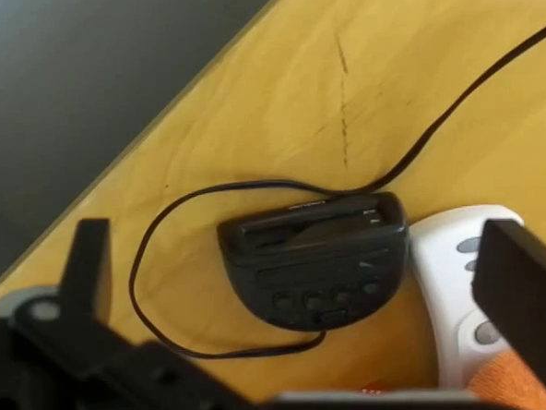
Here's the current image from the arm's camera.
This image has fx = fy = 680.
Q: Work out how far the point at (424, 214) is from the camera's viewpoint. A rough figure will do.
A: 0.41 m from the camera.
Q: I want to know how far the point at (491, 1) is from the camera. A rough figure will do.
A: It's roughly 0.37 m from the lens.
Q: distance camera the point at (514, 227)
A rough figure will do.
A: Roughly 0.16 m.
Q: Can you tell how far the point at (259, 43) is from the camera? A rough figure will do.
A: It's 0.36 m away.
